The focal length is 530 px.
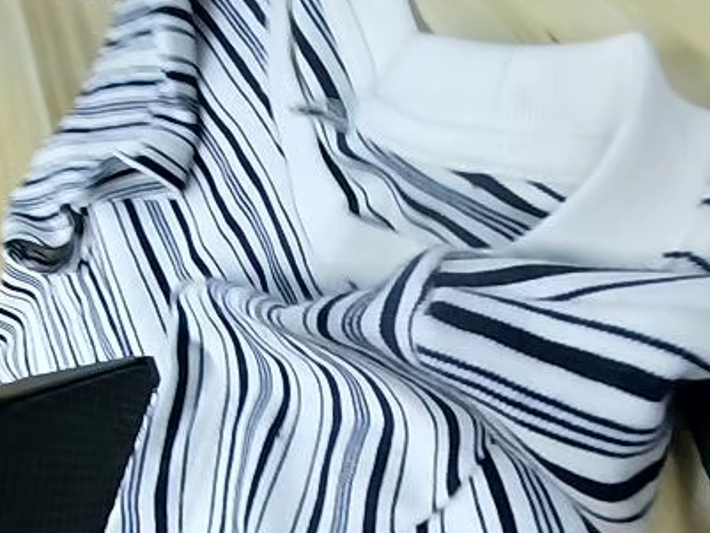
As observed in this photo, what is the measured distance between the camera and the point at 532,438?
0.073 m

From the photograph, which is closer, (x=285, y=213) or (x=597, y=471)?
(x=597, y=471)

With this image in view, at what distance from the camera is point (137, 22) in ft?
0.745

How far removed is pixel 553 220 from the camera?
8.1cm

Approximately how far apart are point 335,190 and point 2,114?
31.4cm

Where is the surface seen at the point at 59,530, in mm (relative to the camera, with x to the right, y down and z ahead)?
(-39, 35, 72)

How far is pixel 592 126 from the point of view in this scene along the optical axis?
0.321ft

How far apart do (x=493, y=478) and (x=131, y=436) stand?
6.0 centimetres

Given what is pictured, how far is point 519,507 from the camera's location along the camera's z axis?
0.259 feet

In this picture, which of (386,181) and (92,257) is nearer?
(386,181)

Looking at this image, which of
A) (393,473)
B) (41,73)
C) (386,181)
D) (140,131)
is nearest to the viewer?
(393,473)

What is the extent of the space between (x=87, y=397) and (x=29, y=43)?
347 millimetres

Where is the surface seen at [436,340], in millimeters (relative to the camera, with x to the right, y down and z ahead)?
(13, 11, 81)

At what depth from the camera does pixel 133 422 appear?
9.1 centimetres

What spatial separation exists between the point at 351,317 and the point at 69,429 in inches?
1.94

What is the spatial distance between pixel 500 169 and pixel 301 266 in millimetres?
58

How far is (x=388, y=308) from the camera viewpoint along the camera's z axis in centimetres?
9.5

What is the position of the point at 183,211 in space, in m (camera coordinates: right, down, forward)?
(-0.056, -0.017, 0.194)

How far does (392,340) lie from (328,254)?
0.048 metres

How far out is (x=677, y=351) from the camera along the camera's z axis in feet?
0.209

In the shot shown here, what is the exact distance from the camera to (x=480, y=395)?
0.077m

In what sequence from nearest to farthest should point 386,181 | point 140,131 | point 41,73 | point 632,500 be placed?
point 632,500 < point 386,181 < point 140,131 < point 41,73

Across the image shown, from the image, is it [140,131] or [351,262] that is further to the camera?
[140,131]
